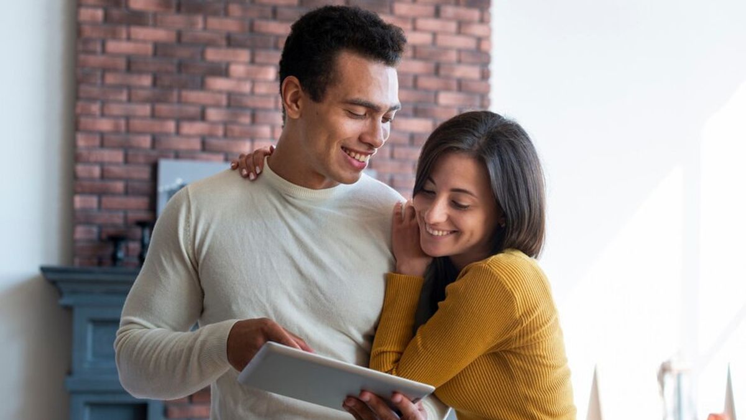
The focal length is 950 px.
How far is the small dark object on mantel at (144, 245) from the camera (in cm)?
461.7
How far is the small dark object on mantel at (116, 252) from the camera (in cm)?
459.0
